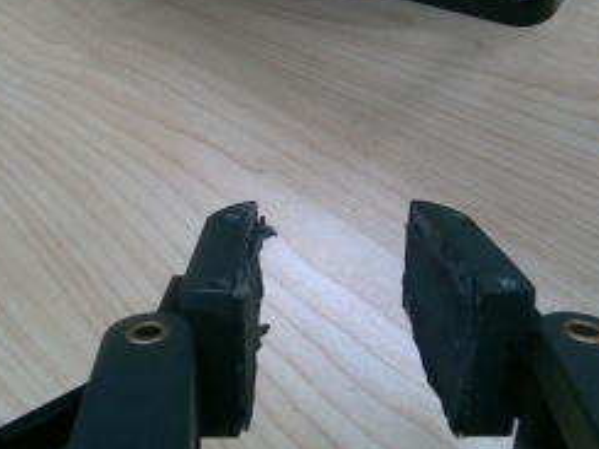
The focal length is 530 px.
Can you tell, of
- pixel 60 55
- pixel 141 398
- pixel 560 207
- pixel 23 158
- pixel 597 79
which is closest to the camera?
pixel 141 398

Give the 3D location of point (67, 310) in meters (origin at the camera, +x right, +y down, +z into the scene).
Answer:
(-0.084, 0.031, 0.190)

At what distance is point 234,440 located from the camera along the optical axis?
154mm

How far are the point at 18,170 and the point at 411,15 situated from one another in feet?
0.611

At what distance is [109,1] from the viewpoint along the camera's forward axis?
0.953 feet

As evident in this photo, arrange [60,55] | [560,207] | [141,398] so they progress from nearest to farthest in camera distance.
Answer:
[141,398] → [560,207] → [60,55]

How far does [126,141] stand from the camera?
229mm

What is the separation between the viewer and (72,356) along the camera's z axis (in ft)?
0.589

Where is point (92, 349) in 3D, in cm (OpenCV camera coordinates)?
(-7.0, 4.2, 17.9)

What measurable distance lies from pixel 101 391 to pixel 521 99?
0.181 m

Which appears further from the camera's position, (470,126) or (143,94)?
(143,94)

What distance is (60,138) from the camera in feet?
0.785

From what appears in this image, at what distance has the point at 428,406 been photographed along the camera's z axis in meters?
0.147

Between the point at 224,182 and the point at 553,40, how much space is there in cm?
13.8

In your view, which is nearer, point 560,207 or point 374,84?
point 560,207

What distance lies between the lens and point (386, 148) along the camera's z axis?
196mm

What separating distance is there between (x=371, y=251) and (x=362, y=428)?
0.055 m

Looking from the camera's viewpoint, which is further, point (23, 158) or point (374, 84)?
point (23, 158)

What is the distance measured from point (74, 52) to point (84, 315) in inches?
6.03

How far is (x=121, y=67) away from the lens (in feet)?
0.841

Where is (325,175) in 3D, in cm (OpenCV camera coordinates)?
(0.9, -1.8, 19.6)

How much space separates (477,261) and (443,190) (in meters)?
0.107

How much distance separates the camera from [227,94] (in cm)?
23.0
